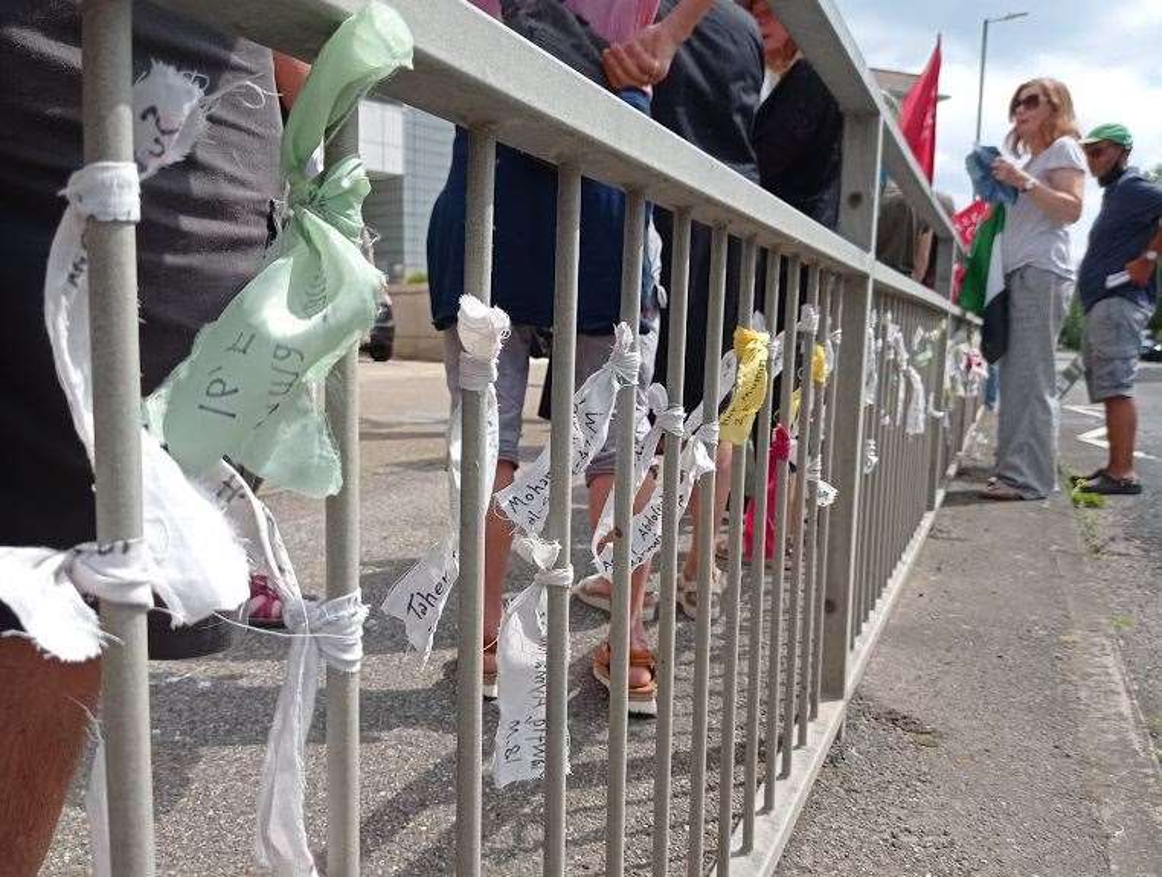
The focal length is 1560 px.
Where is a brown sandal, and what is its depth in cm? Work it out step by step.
Location: (639, 693)
Endpoints: (598, 645), (656, 714)
Span in pixels = sqrt((656 - 598)**2 + (714 - 645)**2) = 90 px
Physical span ~ 16.4 cm
Distance = focal length * physical span / span in pixels = 1560 * 16.4 / 90 = 284.3 cm
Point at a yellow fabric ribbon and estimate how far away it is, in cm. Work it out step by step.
Location: (746, 386)
Endpoints: (734, 443), (757, 333)
Span in pixels = sqrt((757 - 734)**2 + (443 - 333)**2) = 112 px
Physical span ~ 16.3 cm
Distance = focal length * physical span / span in pixels = 1560 * 16.3 / 112 = 227.0 cm
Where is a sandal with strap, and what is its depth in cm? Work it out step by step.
Location: (604, 598)
Endpoints: (574, 589), (656, 603)
Span in pixels = sqrt((656 - 574)**2 + (603 - 589)**2) = 83 px
Physical span ~ 18.7 cm
Distance = focal length * physical span / span in pixels = 1560 * 18.7 / 83 = 351.5 cm
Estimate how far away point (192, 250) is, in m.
1.890
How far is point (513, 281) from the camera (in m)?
2.637
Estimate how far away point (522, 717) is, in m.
1.862
